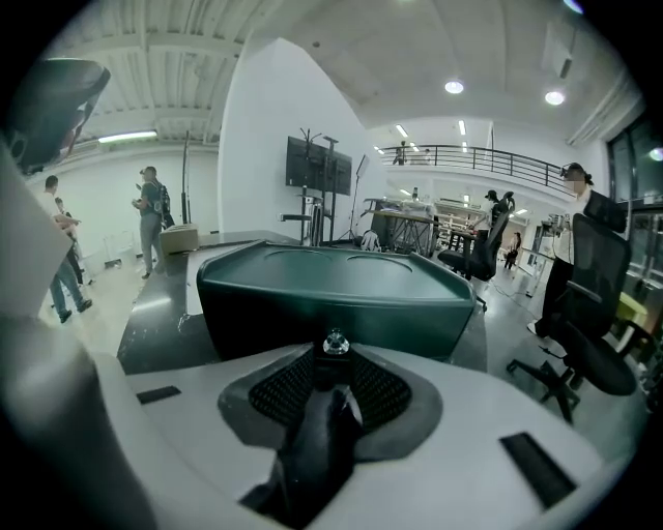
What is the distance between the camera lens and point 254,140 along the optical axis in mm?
879

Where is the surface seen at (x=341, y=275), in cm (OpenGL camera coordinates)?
(0.9, -0.8, -14.7)

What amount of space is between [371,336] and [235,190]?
1259 mm

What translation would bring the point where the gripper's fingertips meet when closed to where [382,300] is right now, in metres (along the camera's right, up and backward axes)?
(0.045, 0.029, -0.004)

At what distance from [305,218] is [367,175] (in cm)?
326.2

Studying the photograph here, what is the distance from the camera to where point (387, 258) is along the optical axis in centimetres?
22.9

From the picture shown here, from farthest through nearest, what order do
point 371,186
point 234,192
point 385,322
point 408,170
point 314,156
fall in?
1. point 408,170
2. point 371,186
3. point 314,156
4. point 234,192
5. point 385,322

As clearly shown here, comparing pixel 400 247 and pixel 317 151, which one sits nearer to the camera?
pixel 317 151

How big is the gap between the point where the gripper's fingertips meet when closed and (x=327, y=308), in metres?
0.024

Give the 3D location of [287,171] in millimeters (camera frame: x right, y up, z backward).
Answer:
(-560, 1232, -1758)

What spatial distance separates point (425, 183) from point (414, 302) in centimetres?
608.8

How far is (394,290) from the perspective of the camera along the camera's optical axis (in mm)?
125

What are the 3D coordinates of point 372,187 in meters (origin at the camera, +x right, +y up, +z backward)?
(0.955, 1.872, -3.339)

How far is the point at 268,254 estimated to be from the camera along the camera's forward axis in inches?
7.51

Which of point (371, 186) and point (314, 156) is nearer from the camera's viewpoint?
point (314, 156)

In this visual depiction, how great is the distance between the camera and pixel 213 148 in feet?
8.355

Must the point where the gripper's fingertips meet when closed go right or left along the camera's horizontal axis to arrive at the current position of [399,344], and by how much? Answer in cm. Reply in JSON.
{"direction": "right", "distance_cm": 6.5}

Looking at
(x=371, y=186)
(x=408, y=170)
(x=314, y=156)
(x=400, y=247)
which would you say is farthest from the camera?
(x=408, y=170)

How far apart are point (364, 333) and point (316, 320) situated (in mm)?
39

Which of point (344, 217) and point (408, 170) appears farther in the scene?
point (408, 170)

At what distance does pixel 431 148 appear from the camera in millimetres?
4143

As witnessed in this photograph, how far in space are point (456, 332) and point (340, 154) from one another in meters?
2.713

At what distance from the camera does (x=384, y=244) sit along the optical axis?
3.033 meters

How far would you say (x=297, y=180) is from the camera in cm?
188.4

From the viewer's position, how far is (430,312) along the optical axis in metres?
0.111

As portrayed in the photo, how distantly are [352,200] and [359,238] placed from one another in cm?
79.6
